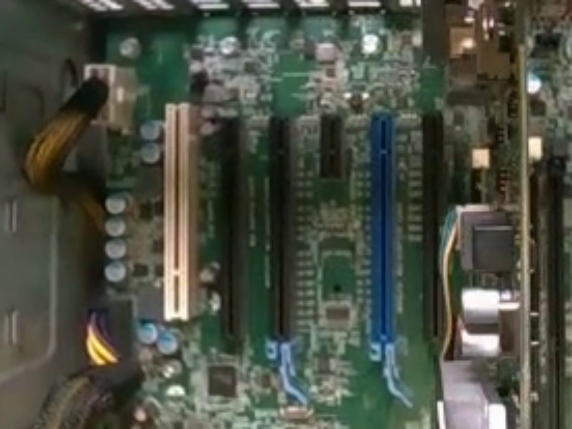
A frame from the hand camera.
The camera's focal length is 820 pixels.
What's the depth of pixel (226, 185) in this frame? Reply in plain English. Looks like 344 mm.
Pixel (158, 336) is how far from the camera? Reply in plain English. It's 346 mm away.
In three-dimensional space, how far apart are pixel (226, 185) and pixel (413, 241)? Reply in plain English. Just about 80 mm.
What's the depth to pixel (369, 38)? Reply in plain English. Around 331 mm.
